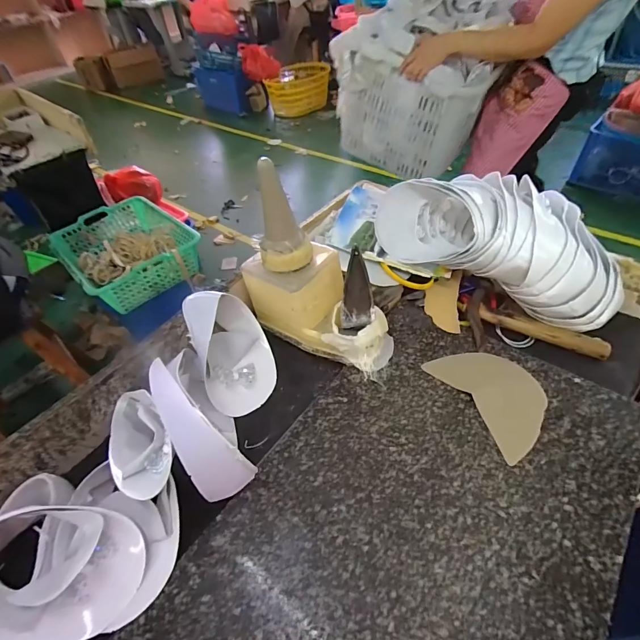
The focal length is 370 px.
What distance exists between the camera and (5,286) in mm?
910

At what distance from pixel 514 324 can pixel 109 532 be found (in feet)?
1.87

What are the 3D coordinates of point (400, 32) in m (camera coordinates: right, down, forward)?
(0.209, -0.749, 0.978)

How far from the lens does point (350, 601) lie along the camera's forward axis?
0.35 m

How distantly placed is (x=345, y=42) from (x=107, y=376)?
1094 mm

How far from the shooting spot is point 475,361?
0.51 meters

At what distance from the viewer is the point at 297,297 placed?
1.651 feet

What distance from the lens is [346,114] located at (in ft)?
3.93

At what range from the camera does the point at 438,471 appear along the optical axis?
42.5 cm

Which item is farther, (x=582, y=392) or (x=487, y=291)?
(x=487, y=291)

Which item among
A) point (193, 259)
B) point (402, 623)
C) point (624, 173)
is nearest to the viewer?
point (402, 623)

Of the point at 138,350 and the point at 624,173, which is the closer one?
the point at 138,350

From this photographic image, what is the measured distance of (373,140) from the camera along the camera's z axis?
121.1 centimetres

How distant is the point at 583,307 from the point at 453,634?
407mm

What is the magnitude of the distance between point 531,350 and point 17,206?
251.0 cm

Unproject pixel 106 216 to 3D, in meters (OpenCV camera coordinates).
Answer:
(-0.733, -0.356, 1.290)

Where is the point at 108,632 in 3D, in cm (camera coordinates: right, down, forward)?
(-19.9, 29.5, 35.3)

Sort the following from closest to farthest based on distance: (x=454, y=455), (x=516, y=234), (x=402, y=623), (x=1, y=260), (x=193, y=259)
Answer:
(x=402, y=623) < (x=454, y=455) < (x=516, y=234) < (x=1, y=260) < (x=193, y=259)

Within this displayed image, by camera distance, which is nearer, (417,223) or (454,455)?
(454,455)

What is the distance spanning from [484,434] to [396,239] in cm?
31.6

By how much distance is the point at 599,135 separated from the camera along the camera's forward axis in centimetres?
187.0

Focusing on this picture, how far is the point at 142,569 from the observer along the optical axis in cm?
38.5

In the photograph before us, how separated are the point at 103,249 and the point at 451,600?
4.240 ft
